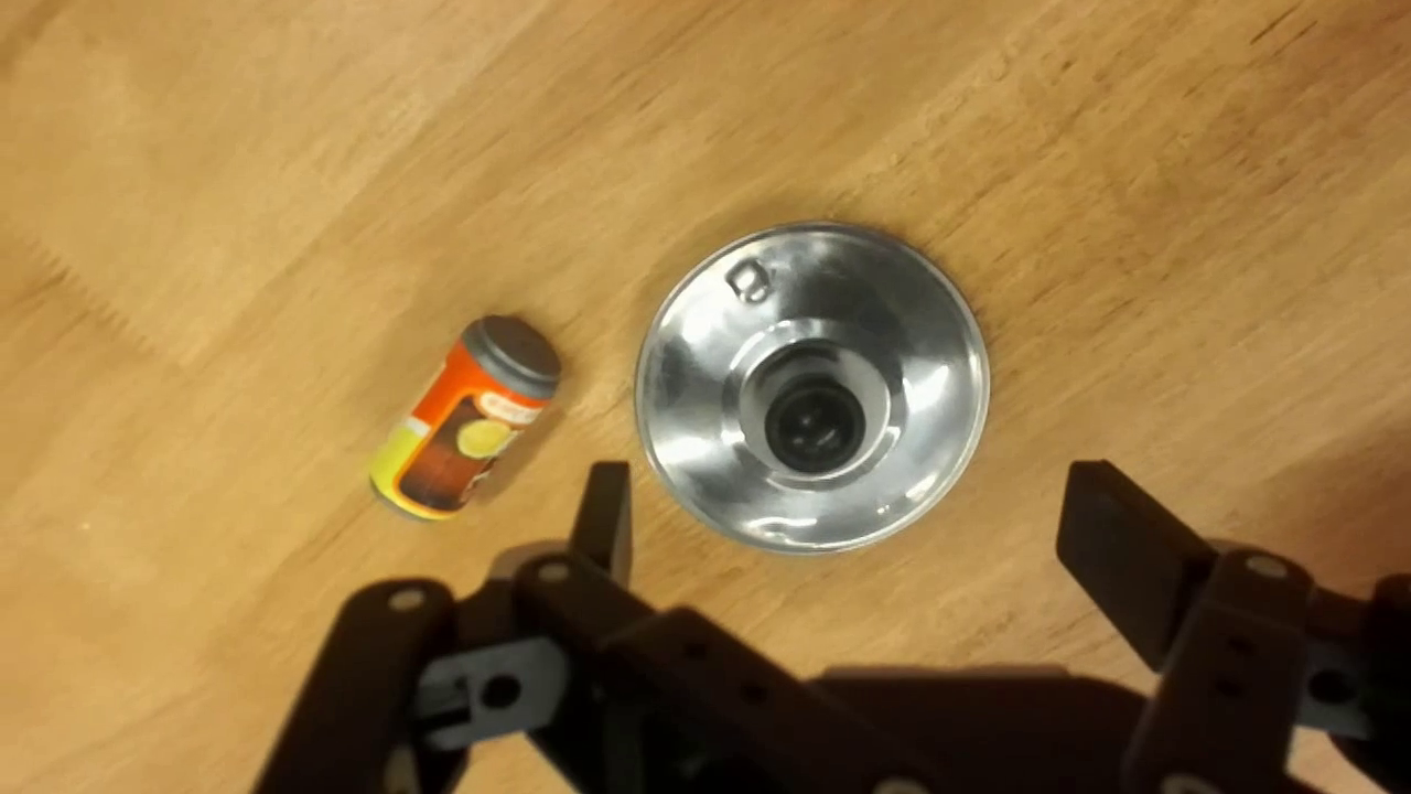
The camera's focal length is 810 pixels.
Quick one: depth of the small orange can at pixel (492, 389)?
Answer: Approximately 7.8in.
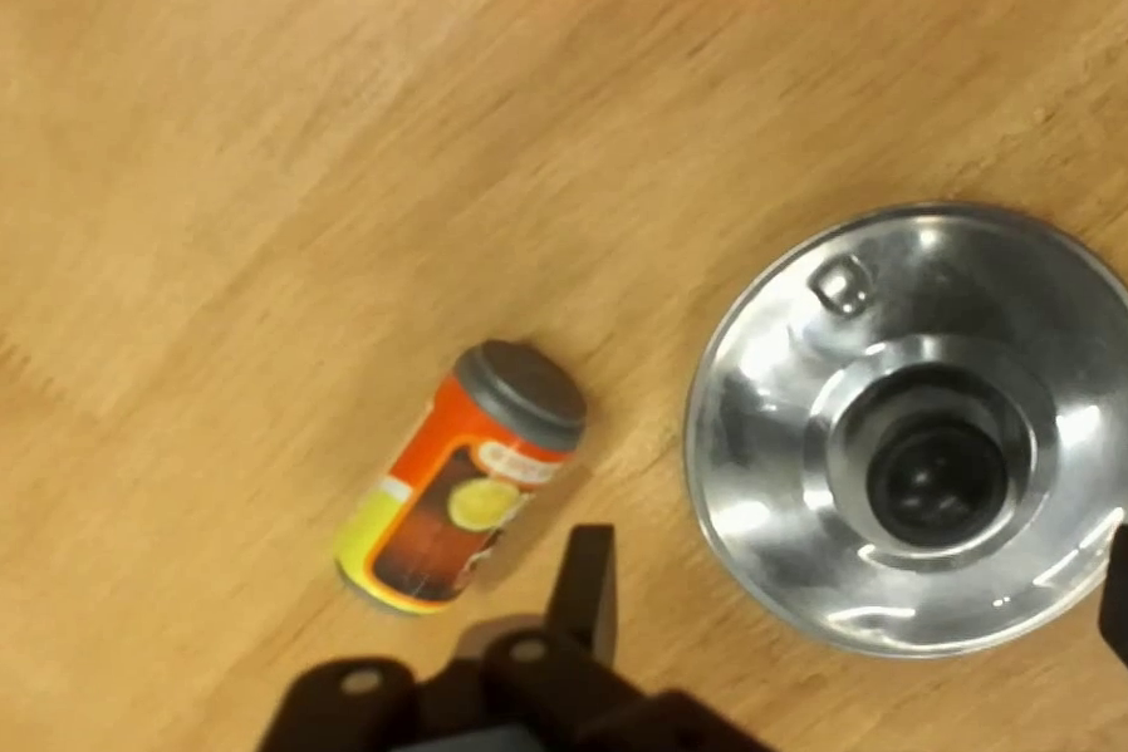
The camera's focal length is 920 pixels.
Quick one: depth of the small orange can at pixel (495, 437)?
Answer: Approximately 6.6in.
